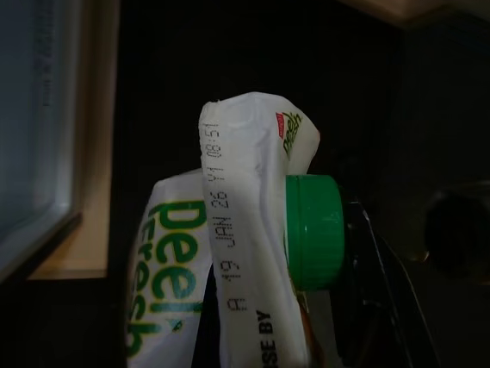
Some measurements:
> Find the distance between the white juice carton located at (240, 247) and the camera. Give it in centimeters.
Somewhere near 6.8 cm.
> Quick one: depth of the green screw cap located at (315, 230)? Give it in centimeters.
About 7.3 cm from the camera.
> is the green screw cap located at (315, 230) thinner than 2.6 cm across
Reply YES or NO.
YES
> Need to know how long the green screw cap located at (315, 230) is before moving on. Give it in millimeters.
Around 25 mm long.
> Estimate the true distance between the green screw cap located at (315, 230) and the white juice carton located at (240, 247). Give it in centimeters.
~1.6 cm
